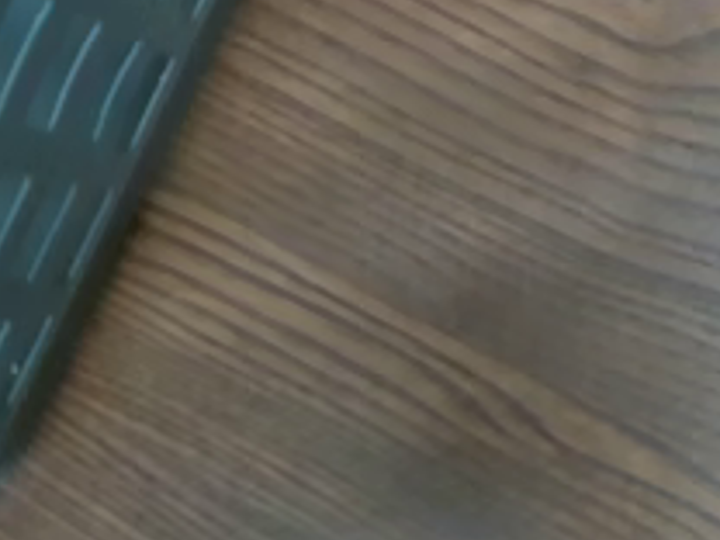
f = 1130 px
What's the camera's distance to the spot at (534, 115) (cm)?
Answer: Approx. 31.9 cm
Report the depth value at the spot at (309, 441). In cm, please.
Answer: Approx. 33.4 cm
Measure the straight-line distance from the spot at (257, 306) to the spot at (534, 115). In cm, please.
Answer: Approx. 9.7 cm
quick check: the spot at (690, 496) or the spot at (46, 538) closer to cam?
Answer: The spot at (690, 496)
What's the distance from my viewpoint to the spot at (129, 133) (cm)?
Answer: Approx. 29.4 cm
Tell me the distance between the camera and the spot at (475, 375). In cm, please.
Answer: Approx. 32.1 cm
